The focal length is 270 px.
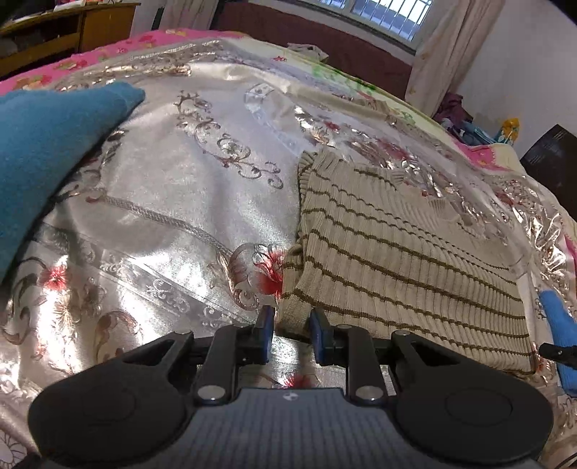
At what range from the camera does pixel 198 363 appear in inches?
3.42

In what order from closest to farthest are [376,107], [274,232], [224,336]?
[224,336] → [274,232] → [376,107]

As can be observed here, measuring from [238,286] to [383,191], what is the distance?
0.789ft

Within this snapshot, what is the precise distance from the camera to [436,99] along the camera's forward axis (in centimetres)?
160.3

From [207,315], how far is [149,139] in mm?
195

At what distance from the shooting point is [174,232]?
17.7 cm

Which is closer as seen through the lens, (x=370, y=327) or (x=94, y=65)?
(x=370, y=327)

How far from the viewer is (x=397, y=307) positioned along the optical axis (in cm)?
21.1

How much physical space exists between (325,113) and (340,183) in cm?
28.7

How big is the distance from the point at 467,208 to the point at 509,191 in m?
0.594

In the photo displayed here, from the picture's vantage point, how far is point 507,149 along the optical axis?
3.287 ft

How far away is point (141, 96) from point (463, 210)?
57.6 centimetres

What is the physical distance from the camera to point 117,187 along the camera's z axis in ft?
0.606

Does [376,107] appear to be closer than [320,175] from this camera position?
No

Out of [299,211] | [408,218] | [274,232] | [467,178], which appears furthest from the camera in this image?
[467,178]

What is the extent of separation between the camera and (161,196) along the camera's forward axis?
19.3cm

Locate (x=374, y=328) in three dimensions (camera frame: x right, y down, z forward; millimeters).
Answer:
(63, 58, 188)

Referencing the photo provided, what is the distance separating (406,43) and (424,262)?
2329 millimetres

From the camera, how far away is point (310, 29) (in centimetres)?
155.7

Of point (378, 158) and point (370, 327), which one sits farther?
point (378, 158)

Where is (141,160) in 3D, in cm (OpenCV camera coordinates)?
(-13.6, -8.3, 21.1)

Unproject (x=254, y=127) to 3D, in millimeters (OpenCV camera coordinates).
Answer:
(-45, -159, 321)

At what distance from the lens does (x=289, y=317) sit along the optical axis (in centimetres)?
16.6
